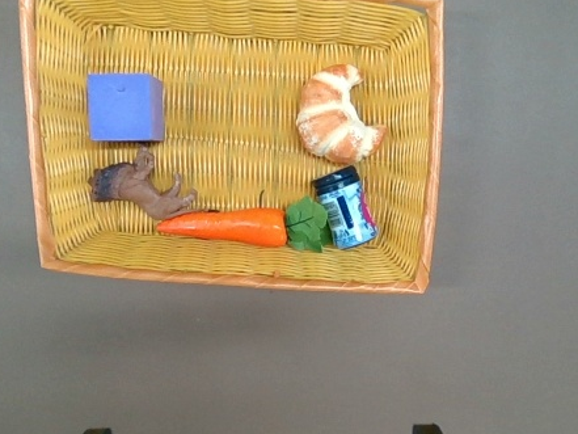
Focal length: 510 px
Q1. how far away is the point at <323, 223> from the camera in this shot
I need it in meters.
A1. Around 0.516m.

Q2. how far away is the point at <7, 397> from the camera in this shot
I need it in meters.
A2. Around 0.594m.

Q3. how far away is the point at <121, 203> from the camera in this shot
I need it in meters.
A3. Around 0.559m.

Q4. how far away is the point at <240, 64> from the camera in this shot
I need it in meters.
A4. Around 0.547m.

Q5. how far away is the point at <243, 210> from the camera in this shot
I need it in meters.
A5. Around 0.551m.

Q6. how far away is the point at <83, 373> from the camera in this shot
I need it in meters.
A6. Around 0.589m.

